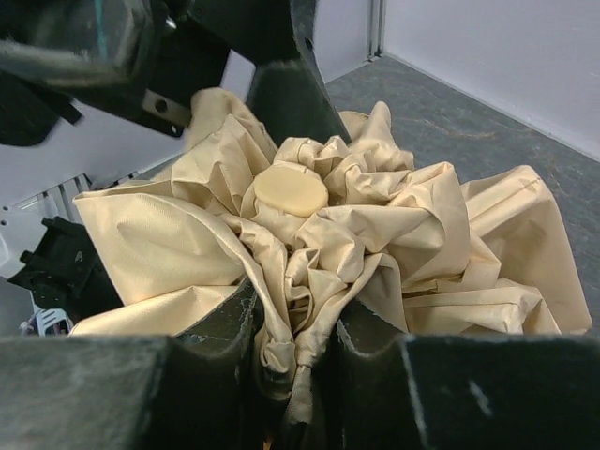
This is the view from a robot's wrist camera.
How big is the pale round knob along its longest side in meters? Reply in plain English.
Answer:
I'd put the pale round knob at 0.024 m.
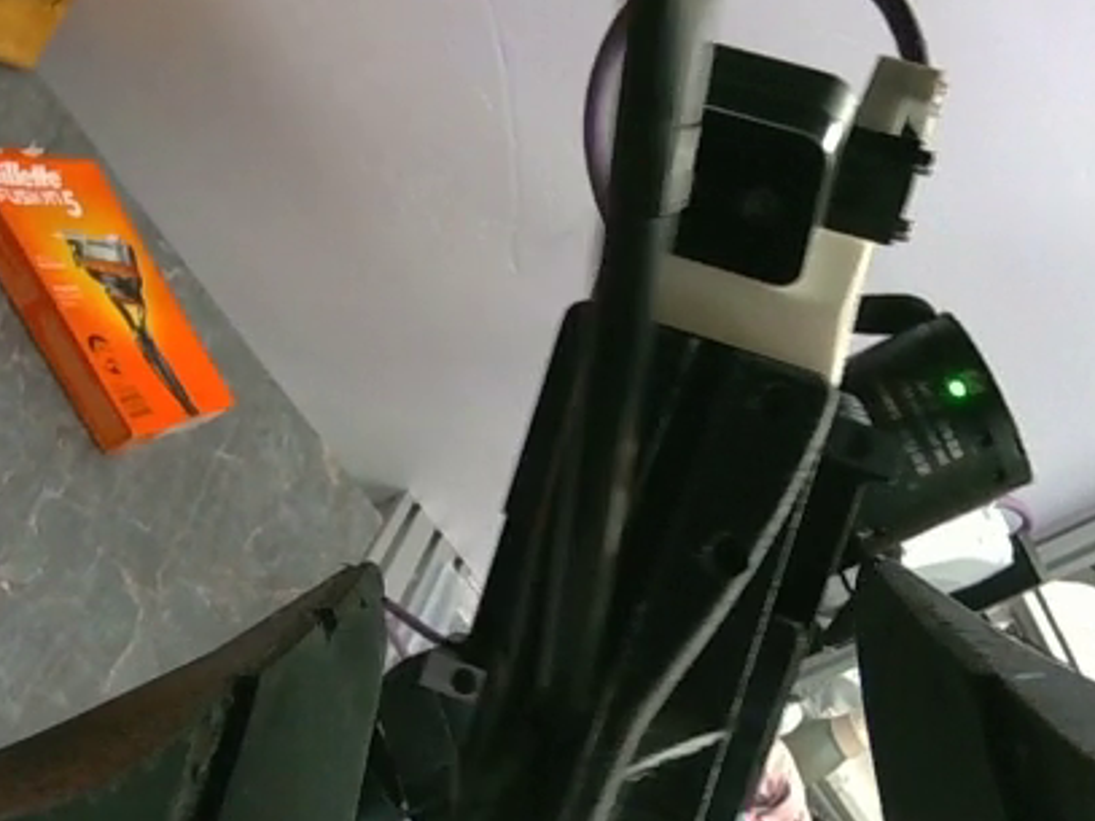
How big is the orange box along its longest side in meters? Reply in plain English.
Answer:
I'd put the orange box at 0.183 m.
